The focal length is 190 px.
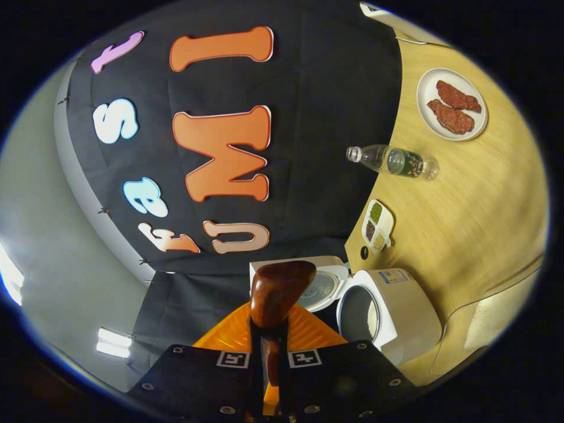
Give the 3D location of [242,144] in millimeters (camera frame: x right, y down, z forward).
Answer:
(-113, -225, 515)

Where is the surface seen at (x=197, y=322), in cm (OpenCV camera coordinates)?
(-45.2, 70.2, 79.7)

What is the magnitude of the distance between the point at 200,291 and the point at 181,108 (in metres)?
1.08

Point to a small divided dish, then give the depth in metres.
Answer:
[378,223], 0.583 metres

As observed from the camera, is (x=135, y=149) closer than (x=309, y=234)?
Yes

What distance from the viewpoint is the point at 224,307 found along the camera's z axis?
89.6cm

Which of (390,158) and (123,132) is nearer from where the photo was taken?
(390,158)

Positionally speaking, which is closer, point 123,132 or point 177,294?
point 123,132

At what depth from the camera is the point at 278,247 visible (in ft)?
2.88

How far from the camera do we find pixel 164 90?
1.160 ft

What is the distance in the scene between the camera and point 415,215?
0.41 meters

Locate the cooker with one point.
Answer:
(391, 311)

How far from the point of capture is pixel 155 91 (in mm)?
350

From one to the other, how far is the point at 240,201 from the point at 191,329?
84.9cm

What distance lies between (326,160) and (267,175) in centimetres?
20.0

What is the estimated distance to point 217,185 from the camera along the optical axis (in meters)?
0.61

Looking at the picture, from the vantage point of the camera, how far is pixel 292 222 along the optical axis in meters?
0.76

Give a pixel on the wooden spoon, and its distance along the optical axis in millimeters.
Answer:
(279, 291), 83 millimeters

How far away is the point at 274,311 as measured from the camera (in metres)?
0.09

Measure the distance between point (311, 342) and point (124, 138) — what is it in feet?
2.47
